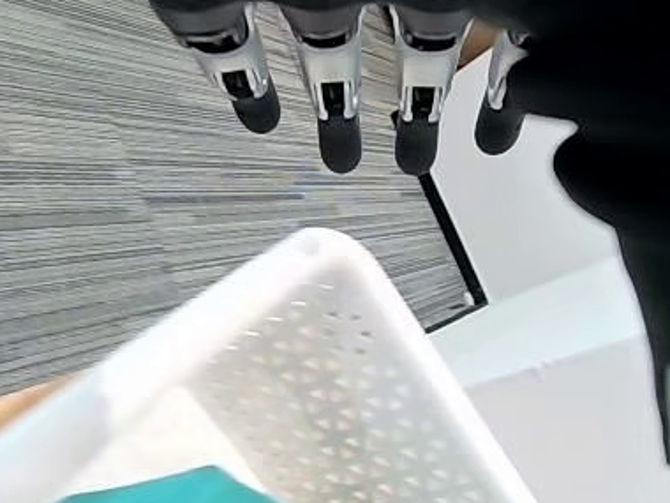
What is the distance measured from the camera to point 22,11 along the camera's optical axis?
824 millimetres

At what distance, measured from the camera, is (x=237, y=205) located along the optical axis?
979mm

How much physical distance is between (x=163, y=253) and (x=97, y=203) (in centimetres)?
11.1

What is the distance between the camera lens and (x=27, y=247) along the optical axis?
0.712m

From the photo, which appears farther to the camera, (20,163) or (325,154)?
(20,163)

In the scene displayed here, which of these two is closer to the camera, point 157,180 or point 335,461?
point 335,461

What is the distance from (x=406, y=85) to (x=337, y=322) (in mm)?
139

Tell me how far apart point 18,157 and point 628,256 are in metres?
0.818

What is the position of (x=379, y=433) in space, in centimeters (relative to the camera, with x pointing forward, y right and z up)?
(27.9, 2.2, -9.2)

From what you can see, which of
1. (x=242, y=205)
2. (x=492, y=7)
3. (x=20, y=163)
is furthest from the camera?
(x=242, y=205)

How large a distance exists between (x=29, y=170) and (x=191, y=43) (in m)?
0.723

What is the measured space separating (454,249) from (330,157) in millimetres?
1360

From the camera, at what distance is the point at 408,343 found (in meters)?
0.257

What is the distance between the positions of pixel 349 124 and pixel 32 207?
0.688 m

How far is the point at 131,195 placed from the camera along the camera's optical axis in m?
0.840

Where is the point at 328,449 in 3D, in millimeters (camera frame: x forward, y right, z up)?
(292, -4, -103)

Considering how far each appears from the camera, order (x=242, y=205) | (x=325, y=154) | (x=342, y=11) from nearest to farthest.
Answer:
(x=342, y=11) → (x=325, y=154) → (x=242, y=205)

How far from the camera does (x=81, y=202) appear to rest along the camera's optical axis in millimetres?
783

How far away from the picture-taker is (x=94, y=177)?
31.85 inches

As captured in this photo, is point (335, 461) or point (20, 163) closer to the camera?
point (335, 461)

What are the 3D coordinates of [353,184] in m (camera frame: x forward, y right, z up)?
(1.263, 0.039, 0.155)

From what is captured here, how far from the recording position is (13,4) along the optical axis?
820mm

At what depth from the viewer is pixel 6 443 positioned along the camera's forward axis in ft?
0.531
